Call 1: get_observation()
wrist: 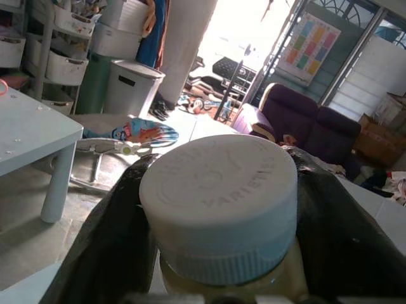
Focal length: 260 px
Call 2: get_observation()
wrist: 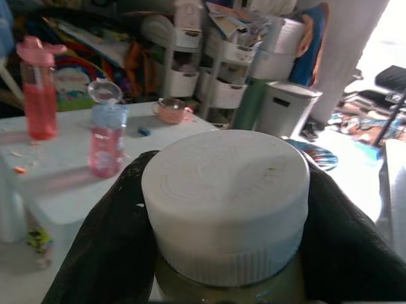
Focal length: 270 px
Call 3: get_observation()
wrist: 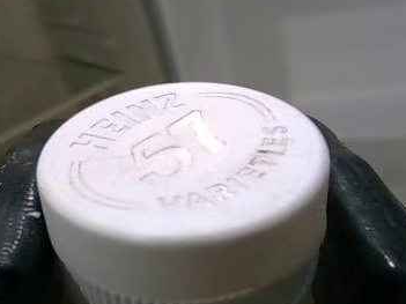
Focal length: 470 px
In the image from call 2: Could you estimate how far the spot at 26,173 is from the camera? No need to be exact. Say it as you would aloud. Sixty-four centimetres.
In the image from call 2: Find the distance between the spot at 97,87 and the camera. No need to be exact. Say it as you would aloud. Sixty-seven centimetres.
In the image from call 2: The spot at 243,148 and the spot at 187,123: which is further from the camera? The spot at 187,123.
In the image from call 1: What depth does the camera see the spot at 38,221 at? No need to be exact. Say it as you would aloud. One hundred two centimetres.
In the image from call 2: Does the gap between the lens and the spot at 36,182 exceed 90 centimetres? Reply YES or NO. NO.
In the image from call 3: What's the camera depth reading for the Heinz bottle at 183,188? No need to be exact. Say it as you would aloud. Six centimetres.
